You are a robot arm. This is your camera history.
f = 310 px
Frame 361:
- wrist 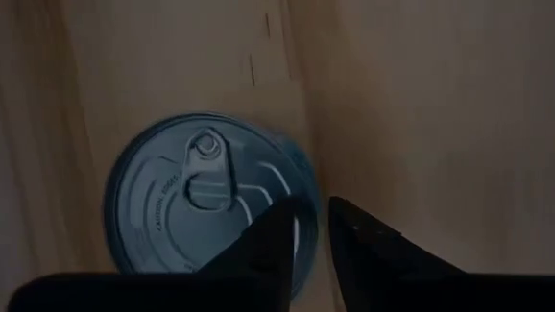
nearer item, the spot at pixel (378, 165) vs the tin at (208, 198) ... The tin at (208, 198).
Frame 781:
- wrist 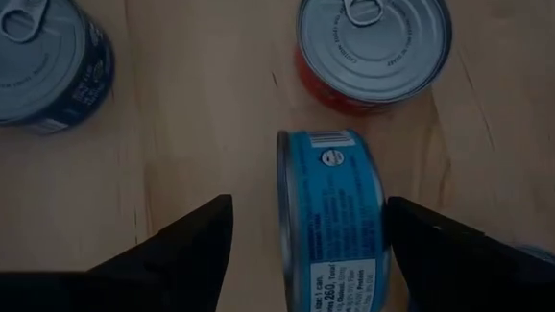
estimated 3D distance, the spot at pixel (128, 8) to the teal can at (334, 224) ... 185 mm.
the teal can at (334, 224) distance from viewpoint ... 106 mm.
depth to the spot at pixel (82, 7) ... 197 mm.
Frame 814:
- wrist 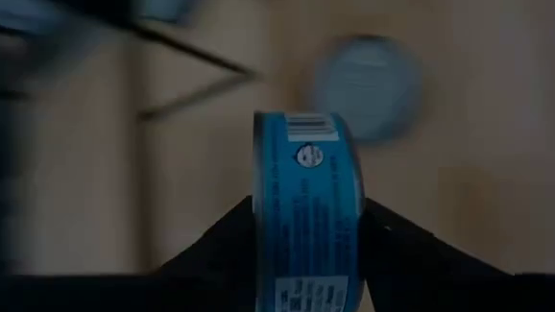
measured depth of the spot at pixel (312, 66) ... 300 mm.
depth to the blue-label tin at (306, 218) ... 90 mm.
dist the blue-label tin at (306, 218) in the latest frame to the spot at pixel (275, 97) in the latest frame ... 248 mm.
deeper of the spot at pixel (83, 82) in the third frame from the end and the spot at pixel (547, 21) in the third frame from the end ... The spot at pixel (83, 82) in the third frame from the end.
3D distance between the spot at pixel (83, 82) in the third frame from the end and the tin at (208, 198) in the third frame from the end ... 100 mm.
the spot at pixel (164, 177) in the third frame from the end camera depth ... 116 mm.
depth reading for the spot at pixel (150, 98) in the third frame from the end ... 153 mm.
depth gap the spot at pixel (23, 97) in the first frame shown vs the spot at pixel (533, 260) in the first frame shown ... 41 mm.
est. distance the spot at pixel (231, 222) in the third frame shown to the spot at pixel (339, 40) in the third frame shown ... 247 mm.
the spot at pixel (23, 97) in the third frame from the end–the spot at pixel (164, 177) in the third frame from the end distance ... 114 mm.
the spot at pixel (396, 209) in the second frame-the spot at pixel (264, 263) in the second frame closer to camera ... The spot at pixel (396, 209) in the second frame.
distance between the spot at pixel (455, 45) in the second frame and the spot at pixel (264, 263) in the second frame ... 179 mm.
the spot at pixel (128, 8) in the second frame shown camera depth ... 197 mm.
